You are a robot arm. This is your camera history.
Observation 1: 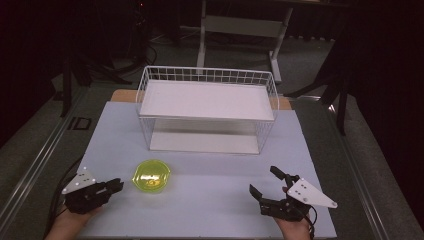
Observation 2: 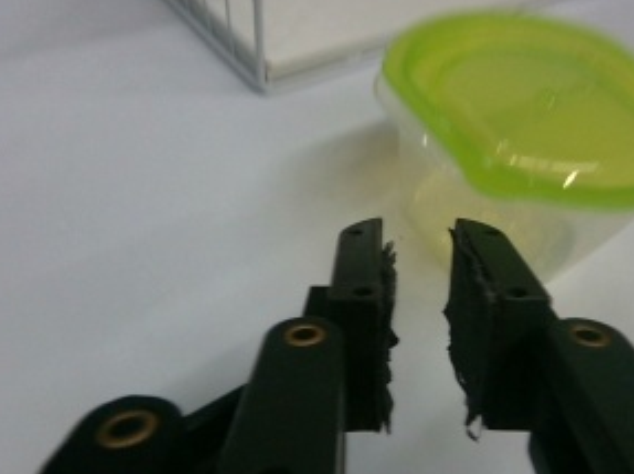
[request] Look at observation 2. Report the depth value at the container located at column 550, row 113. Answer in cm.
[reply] 14.0
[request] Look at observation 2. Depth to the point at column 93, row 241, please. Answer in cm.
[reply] 17.8
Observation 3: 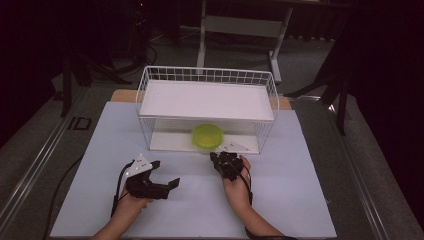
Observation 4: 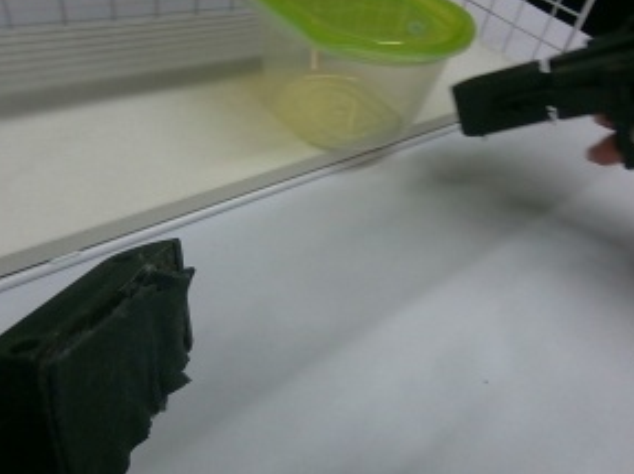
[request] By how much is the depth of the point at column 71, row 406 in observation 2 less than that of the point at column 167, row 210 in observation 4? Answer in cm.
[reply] 6.0
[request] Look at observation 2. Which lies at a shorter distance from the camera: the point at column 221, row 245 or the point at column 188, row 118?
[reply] point at column 221, row 245
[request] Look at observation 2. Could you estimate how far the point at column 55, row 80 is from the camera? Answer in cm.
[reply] 23.5
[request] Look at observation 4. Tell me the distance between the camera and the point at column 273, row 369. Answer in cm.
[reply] 16.9
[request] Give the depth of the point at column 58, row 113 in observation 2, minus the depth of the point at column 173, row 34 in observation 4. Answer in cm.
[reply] -7.6
